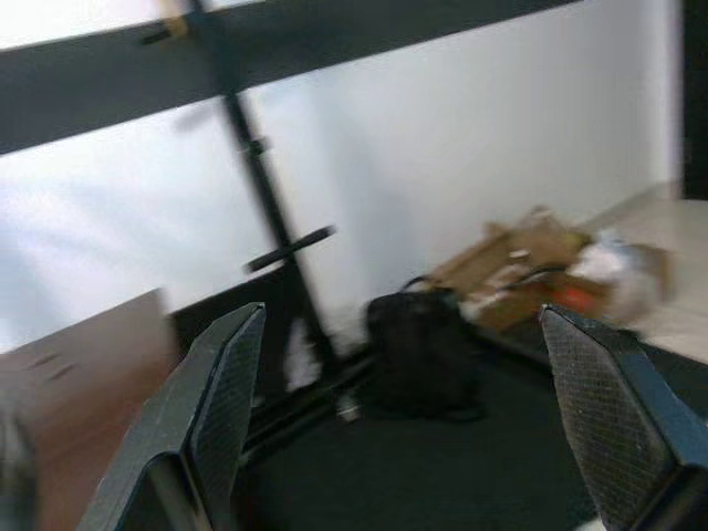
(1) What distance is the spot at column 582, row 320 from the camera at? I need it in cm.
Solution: 9.8 cm
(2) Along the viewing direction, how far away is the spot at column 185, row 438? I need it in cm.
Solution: 6.8 cm
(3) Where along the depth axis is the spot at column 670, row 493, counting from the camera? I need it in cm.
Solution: 7.2 cm
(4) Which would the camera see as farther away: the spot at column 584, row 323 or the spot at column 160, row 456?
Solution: the spot at column 584, row 323
